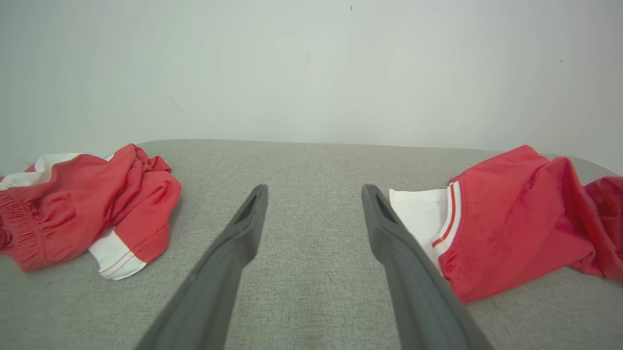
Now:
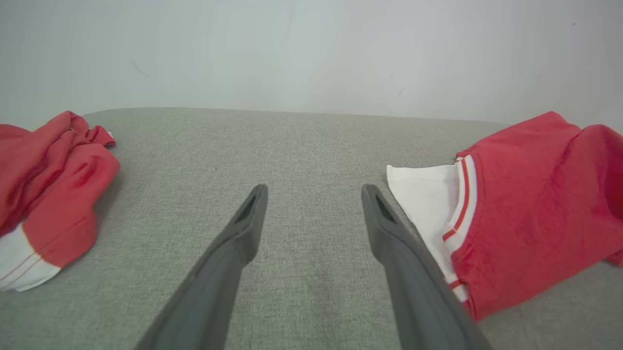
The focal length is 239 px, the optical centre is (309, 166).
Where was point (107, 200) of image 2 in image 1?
[172, 214]
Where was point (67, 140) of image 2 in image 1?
[139, 168]
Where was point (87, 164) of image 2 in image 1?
[162, 187]
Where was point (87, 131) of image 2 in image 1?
[148, 160]
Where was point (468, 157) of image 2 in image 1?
[456, 183]
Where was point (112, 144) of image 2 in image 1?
[169, 170]
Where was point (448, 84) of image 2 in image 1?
[447, 116]
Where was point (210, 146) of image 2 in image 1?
[246, 173]
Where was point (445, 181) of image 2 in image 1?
[437, 202]
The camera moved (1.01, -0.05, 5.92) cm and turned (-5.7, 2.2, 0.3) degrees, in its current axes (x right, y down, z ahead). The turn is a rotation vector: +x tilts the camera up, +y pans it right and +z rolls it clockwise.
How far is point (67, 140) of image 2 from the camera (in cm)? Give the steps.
Match in image 1: (139, 168)
Lens distortion: too large to triangulate
Estimated depth ≈ 20.7 cm
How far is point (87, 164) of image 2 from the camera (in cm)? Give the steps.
Match in image 1: (162, 187)
Lens distortion: too large to triangulate
Estimated depth ≈ 17.4 cm
